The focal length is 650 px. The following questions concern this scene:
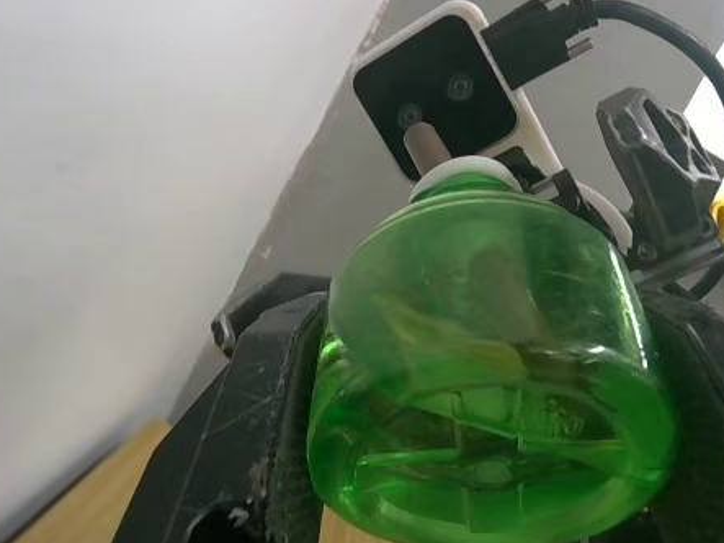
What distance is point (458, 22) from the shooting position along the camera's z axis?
179 mm

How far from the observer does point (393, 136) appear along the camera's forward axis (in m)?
0.212

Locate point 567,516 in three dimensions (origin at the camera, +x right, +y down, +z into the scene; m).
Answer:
(0.025, 0.030, 0.077)

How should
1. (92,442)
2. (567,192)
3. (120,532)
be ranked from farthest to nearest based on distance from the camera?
(92,442) → (567,192) → (120,532)

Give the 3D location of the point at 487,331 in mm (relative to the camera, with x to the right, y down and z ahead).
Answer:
(14, 6, 68)

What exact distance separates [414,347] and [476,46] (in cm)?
13.8

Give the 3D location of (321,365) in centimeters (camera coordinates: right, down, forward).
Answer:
(-0.5, 1.1, 7.7)

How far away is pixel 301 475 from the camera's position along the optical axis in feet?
0.234

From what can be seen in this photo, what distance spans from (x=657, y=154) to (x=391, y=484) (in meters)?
0.149

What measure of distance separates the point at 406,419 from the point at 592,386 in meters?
0.020

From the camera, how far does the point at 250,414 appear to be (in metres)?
0.068

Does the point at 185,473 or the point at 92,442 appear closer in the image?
the point at 185,473

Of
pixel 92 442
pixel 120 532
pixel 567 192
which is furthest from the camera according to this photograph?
pixel 92 442

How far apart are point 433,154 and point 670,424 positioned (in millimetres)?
149

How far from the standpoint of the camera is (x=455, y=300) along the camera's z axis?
0.073m

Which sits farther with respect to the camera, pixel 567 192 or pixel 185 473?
pixel 567 192

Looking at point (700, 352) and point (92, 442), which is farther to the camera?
point (92, 442)

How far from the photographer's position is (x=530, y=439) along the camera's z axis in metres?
0.071

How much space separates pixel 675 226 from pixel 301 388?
14.6 centimetres

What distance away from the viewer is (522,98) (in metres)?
0.190

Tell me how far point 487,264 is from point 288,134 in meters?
0.598

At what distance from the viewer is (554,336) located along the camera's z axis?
6.7cm

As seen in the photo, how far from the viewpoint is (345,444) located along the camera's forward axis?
72mm
